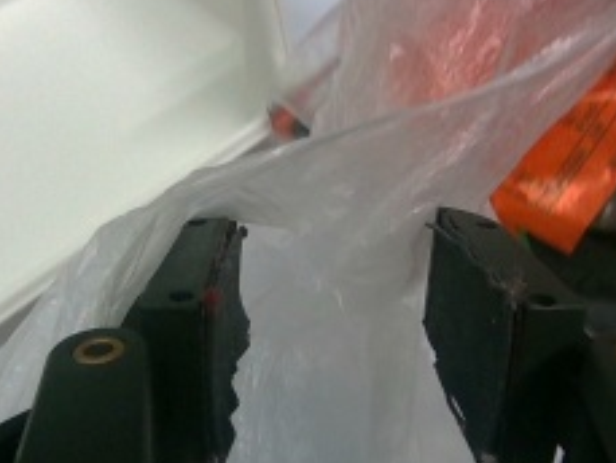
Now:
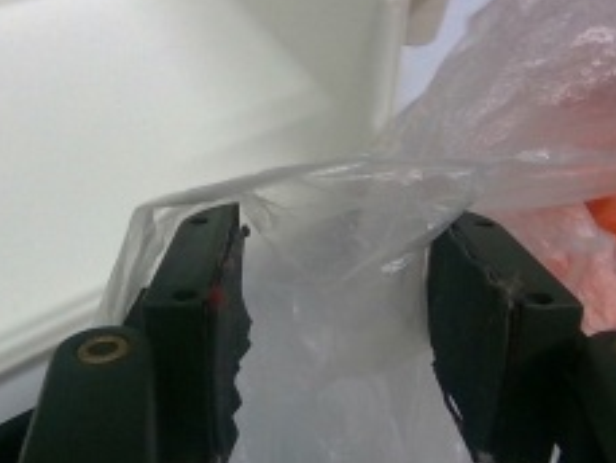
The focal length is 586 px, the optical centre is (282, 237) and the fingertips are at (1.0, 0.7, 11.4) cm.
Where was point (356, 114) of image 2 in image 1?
[258, 50]
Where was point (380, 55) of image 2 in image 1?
out of view
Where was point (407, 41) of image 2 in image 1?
out of view
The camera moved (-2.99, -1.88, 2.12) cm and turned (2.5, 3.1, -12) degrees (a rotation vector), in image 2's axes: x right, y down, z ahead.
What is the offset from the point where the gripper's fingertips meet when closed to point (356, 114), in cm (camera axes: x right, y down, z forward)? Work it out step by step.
Same point in image 1: (258, 50)
Lens distortion: small
With the camera's turn undone = (258, 50) rotated by (-2.5, -3.1, 12) degrees = (263, 73)
Parallax in x = 263 − 356 = -93 px
Pixels from centre = 263 − 282 = -19 px
Depth = (focal length × move right − pixels from centre × move ahead) ÷ parallax = (586 × (-2.99) − (-19) × 2.12) ÷ (-93) = (-1752.14 − (-40.28)) ÷ (-93) = -1711.86 ÷ (-93) = 18.4 cm
Right of the camera = (x − centre x) × depth ÷ focal length = (356 − 282) × 18.4 ÷ 586 = 2.3 cm
Down from the camera = (y − centre y) × depth ÷ focal length = (114 − 237) × 18.4 ÷ 586 = -3.9 cm
Offset = (right, down, depth) − fingertips = (2.3, -3.9, 18.4) − (1.0, 0.7, 11.4) = (1.3, -4.6, 7.0) cm
If I closed now, would that point be between the fingertips? no
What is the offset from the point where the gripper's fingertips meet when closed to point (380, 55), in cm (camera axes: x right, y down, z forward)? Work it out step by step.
Same point in image 1: out of view, so can't triangulate
Depth by eye ≈ 16.6 cm
Right of the camera = (x − centre x) × depth ÷ focal length = (380 − 282) × 16.6 ÷ 586 = 2.8 cm
Down from the camera = (y − centre y) × depth ÷ focal length = (55 − 237) × 16.6 ÷ 586 = -5.2 cm
Offset = (right, down, depth) − fingertips = (2.8, -5.2, 16.6) − (1.0, 0.7, 11.4) = (1.8, -5.9, 5.2) cm
If I closed now, would that point be between the fingertips? no
